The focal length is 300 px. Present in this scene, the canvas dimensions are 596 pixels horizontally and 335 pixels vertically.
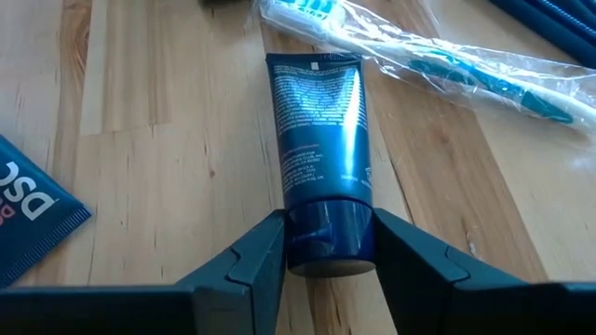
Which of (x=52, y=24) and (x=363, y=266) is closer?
(x=363, y=266)

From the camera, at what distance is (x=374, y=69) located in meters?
0.143

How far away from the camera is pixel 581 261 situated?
10.9 cm

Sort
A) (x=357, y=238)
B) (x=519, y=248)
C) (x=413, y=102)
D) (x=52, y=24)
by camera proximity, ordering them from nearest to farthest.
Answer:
(x=357, y=238), (x=519, y=248), (x=413, y=102), (x=52, y=24)

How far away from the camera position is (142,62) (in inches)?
5.76

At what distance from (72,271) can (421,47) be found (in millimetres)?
170

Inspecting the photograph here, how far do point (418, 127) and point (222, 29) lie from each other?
0.109 meters

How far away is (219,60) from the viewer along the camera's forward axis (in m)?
0.146

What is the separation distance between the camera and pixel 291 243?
0.301 feet

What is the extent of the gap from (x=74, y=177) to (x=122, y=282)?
0.051 metres

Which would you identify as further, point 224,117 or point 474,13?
point 474,13

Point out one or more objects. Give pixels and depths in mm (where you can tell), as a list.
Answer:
- dark navy tube [320,111]: 112 mm
- clear-wrapped toothbrush [447,64]
- blue packet [27,214]: 111 mm

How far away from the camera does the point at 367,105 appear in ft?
0.444

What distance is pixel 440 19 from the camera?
154 mm

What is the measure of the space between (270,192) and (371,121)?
0.176 ft

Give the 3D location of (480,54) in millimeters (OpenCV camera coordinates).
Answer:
(82, -52, 138)

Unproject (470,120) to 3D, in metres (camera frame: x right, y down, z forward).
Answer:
(0.073, -0.020, 0.132)

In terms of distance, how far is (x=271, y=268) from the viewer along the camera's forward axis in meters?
0.075
